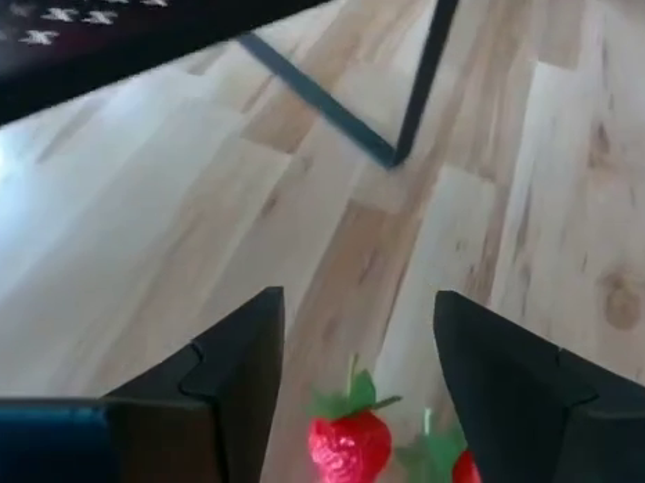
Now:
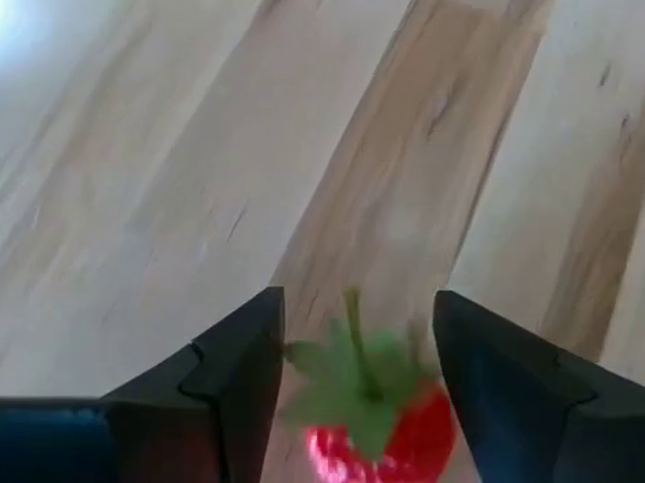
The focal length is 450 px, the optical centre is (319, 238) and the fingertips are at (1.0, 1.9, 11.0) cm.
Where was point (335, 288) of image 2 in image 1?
[310, 367]
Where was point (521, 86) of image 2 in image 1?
[412, 250]
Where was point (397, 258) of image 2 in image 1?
[345, 351]
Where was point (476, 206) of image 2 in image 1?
[390, 322]
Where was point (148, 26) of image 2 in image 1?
[196, 221]
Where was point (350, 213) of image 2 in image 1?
[318, 325]
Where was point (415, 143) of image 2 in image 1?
[353, 286]
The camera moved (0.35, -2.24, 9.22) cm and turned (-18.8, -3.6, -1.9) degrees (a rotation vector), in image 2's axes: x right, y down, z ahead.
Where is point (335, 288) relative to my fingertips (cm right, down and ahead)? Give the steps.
Match in image 1: (310, 367)
Lens distortion: small
With the camera's turn undone = (310, 367) rotated by (18.8, 3.6, 1.9) degrees = (337, 216)
Parallax in y = 216 - 288 = -72 px
Pixels from centre = 216 - 238 = -22 px
Depth = (focal length × move down - pixels from centre × move ahead) / parallax = (450 × (-2.24) - (-22) × 9.22) / (-72) = (-1008 - (-202.84)) / (-72) = -805.16 / (-72) = 11.2 cm
Right of the camera = (x - centre x) × depth / focal length = (335 - 319) × 11.2 / 450 = 0.4 cm
Down from the camera = (y - centre y) × depth / focal length = (288 - 238) × 11.2 / 450 = 1.2 cm
From the fingertips = (right, down, depth) - fingertips = (0.4, 1.2, 11.2) - (1.0, 1.9, 11.0) = (-0.6, -0.7, 0.2) cm
Would closing now pinch that exact spot? yes
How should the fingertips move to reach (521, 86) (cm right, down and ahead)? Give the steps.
Match in image 1: (412, 250)
Lens distortion: small
With the camera's turn undone = (412, 250) rotated by (18.8, 3.6, 1.9) degrees = (449, 101)
Parallax in x = 449 - 521 = -72 px
Pixels from centre = 449 - 319 = 130 px
Depth = (focal length × move right - pixels from centre × move ahead) / parallax = (450 × 0.35 - 130 × 9.22) / (-72) = (157.5 - 1198.6) / (-72) = -1041.1 / (-72) = 14.5 cm
Right of the camera = (x - centre x) × depth / focal length = (521 - 319) × 14.5 / 450 = 6.5 cm
Down from the camera = (y - centre y) × depth / focal length = (86 - 238) × 14.5 / 450 = -4.9 cm
From the fingertips = (right, down, depth) - fingertips = (6.5, -4.9, 14.5) - (1.0, 1.9, 11.0) = (5.5, -6.8, 3.5) cm
Would closing now pinch that exact spot? no
